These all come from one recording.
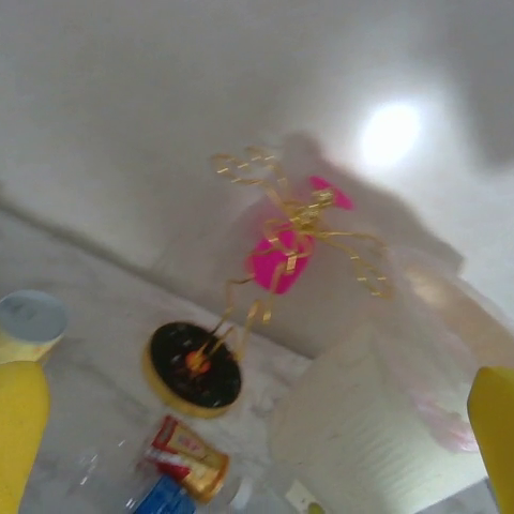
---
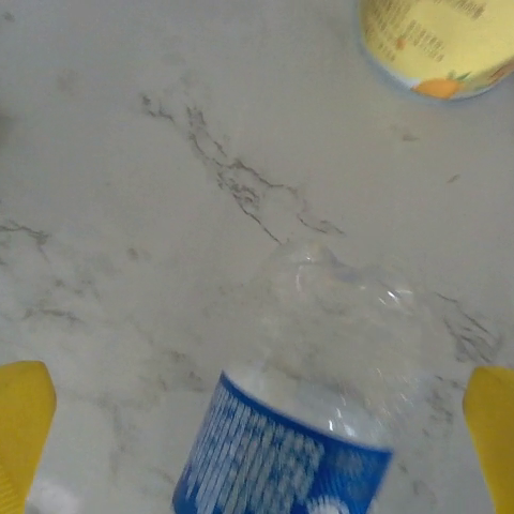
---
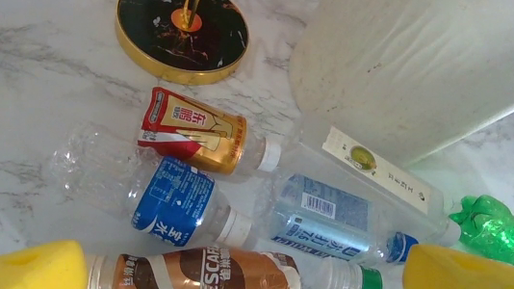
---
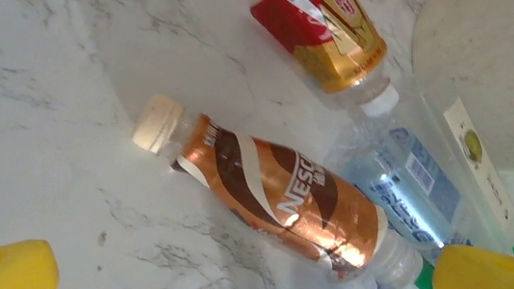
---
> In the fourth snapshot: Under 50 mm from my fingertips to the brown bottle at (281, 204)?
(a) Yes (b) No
(b) No
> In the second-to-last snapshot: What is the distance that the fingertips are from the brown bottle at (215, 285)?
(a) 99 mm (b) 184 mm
(b) 184 mm
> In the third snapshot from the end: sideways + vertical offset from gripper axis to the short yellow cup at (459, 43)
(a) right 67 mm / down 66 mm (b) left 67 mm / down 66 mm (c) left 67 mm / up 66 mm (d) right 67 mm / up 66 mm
(d) right 67 mm / up 66 mm
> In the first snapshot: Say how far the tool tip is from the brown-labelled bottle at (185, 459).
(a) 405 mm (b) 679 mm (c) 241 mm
(a) 405 mm
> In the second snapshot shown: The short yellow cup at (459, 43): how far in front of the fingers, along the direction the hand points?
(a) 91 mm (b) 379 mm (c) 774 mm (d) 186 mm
(a) 91 mm
